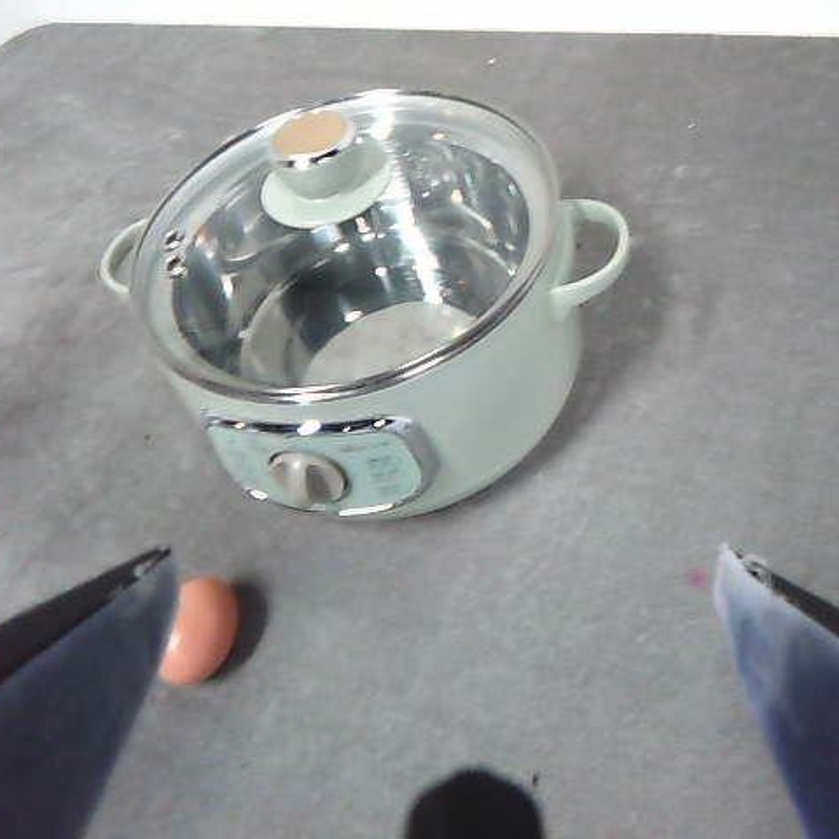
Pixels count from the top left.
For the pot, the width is 23.6 centimeters.
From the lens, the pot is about 55.2 centimeters away.
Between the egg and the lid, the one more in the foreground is the egg.
